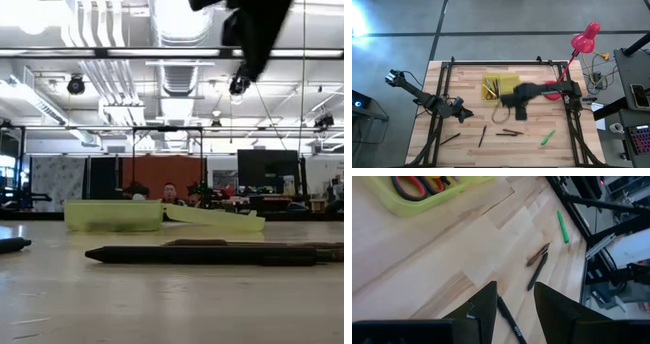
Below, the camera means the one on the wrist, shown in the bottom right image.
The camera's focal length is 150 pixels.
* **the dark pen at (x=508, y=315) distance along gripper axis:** 11 cm.
